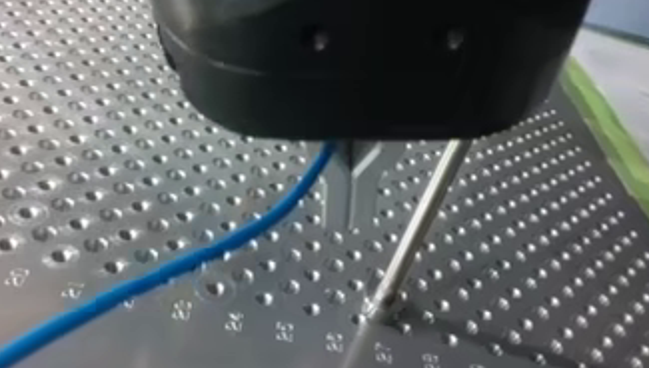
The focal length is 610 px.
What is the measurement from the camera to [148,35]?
412 mm

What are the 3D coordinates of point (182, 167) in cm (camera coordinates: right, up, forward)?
(-7.1, 0.8, 30.0)

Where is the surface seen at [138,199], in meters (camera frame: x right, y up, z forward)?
(-0.084, -0.007, 0.271)

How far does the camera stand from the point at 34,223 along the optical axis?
0.240 m

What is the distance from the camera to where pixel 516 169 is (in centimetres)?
40.5

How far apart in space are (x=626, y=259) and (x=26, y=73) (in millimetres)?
350

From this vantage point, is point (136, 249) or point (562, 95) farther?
point (562, 95)

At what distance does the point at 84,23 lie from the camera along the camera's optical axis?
0.399 m

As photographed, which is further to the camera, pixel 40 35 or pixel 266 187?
pixel 40 35

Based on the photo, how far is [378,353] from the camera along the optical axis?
0.781 ft

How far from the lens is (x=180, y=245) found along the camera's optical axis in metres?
0.255

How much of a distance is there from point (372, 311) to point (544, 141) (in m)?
0.261

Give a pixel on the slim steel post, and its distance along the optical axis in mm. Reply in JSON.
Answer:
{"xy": [416, 229], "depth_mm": 232}

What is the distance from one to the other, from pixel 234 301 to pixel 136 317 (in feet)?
0.126

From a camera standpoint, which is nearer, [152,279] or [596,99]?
[152,279]

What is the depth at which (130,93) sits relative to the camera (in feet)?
1.130

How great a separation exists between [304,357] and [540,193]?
0.733 ft

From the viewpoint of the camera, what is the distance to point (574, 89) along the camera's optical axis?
0.575 m
